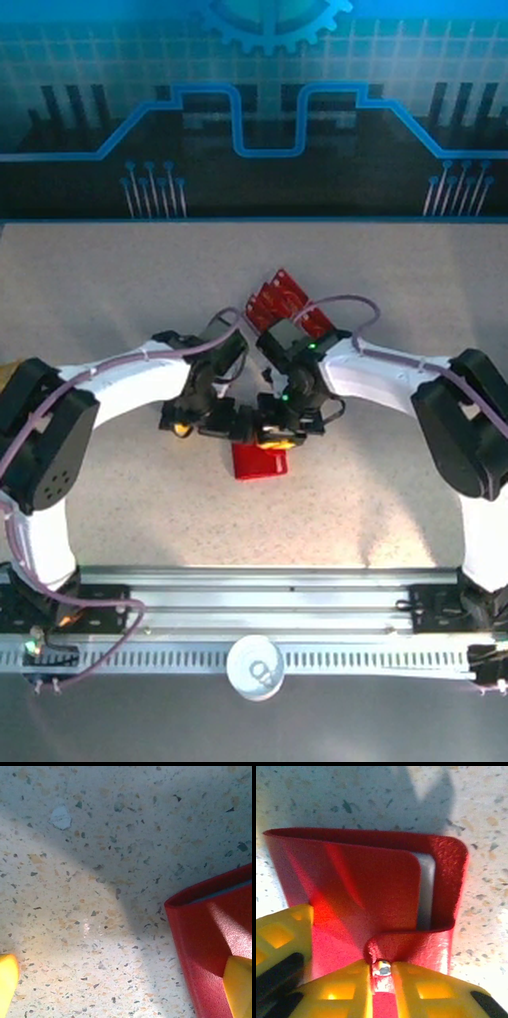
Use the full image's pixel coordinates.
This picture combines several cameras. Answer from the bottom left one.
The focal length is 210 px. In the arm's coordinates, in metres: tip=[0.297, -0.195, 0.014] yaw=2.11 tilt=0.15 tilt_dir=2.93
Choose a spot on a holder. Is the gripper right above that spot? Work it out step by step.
Holder: at (220, 923)
Spot straight below the gripper: (117, 957)
Error right in the picture: about 0.042 m
Error up in the picture: about 0.023 m
Picture right, in the arm's axes = (cos(yaw), sin(yaw)) = (cos(2.11), sin(2.11)) = (-0.513, 0.858)
Picture up, in the arm's axes = (-sin(yaw), cos(yaw)) = (-0.858, -0.513)
Move = error right * picture right + error up * picture up = 0.042 * (-0.513, 0.858) + 0.023 * (-0.858, -0.513) = (-0.041, 0.024) m
New position = tip + move = (0.297, -0.195) + (-0.041, 0.024) = (0.256, -0.171) m
Distance to move = sqrt((-0.041)^2 + 0.024^2) = 0.048 m
Lined up (within 0.02 m)? 0.048 >= 0.02, so no
